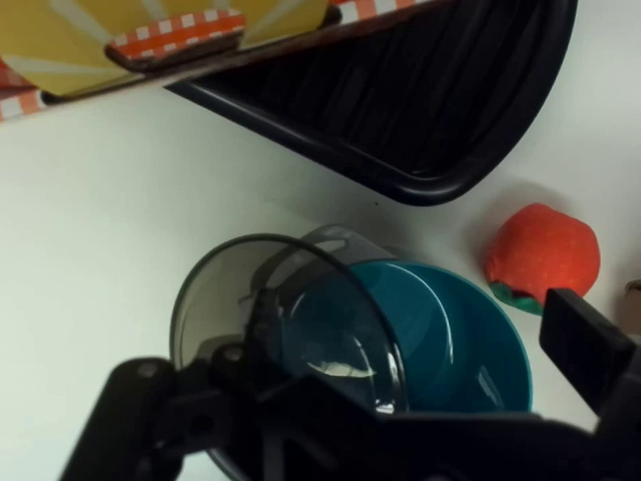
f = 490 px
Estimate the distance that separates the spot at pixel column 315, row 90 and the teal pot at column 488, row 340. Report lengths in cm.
15.2 cm

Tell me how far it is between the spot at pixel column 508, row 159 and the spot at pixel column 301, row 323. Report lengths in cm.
15.7 cm

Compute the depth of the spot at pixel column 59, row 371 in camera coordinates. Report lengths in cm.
27.6 cm

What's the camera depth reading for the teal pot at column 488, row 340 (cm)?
22.4 cm

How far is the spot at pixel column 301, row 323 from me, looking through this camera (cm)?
18.1 cm

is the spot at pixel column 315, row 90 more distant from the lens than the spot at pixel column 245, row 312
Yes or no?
yes

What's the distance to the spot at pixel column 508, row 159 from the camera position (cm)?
26.6 cm

